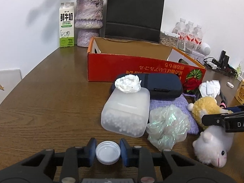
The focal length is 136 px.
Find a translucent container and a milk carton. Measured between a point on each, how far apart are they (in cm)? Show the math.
Translucent container: pixel (126, 113), depth ≈ 18.0 cm
Milk carton: pixel (66, 25), depth ≈ 53.5 cm
Gap across the image ≈ 46.0 cm
Depth gap = 53.5 - 18.0 = 35.5 cm
Straight-line distance = √(gap across the image² + depth gap²) = √(46.0² + 35.5²) = 58.1 cm
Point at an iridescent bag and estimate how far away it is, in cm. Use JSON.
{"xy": [167, 130], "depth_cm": 15.6}
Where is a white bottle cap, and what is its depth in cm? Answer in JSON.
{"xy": [107, 152], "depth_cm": 12.6}
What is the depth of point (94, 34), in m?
0.565
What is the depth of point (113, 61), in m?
0.288
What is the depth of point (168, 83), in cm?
23.9
